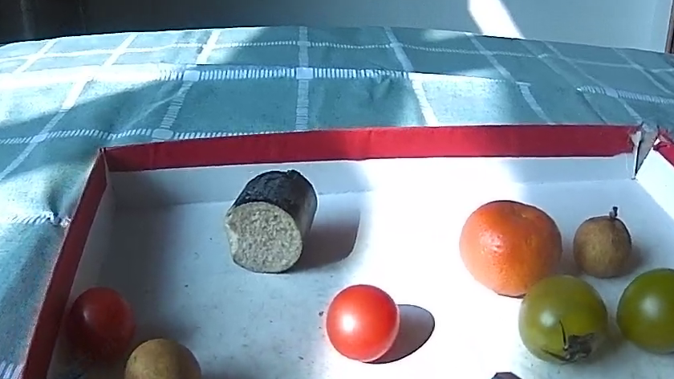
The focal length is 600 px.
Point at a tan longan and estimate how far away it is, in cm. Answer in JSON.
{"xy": [161, 369], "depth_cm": 18.0}
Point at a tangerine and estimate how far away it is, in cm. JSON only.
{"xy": [510, 246], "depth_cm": 22.9}
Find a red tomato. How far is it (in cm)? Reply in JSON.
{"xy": [362, 322], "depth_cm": 20.3}
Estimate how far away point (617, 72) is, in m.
0.517
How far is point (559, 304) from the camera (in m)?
0.196
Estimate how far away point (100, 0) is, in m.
1.218
